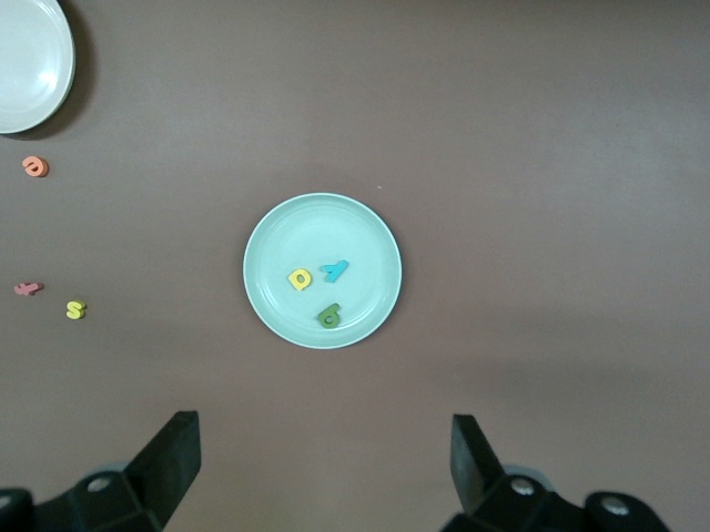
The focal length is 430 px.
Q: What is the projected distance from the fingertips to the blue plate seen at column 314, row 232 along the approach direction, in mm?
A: 394 mm
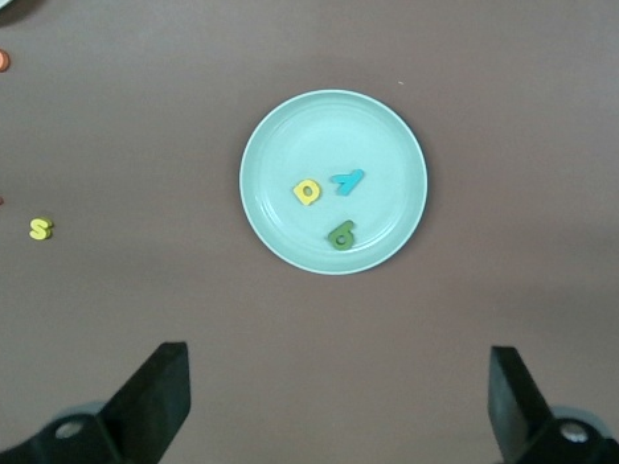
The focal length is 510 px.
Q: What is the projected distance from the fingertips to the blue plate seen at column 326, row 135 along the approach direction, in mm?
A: 398 mm
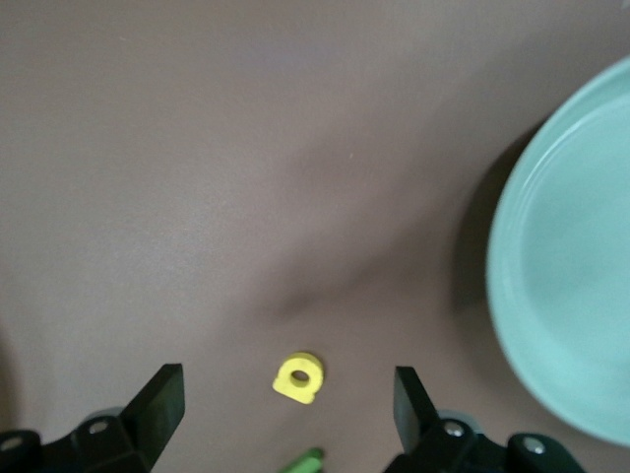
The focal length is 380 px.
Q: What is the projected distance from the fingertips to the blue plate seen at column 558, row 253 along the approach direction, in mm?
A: 39 mm
